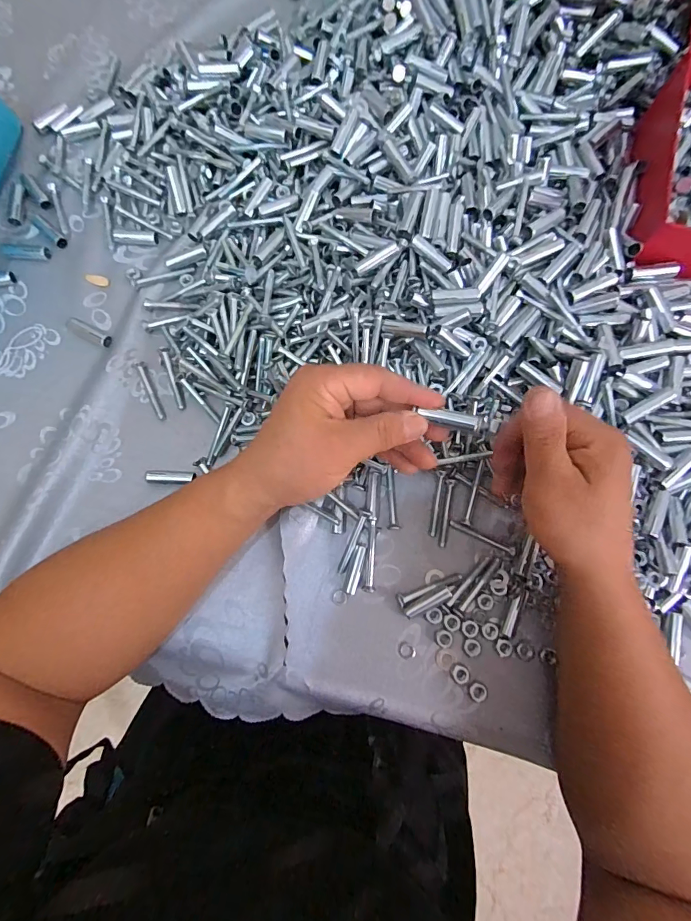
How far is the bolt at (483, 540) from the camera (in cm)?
34.5
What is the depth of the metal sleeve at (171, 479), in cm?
35.2
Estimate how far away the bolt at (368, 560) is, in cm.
33.9
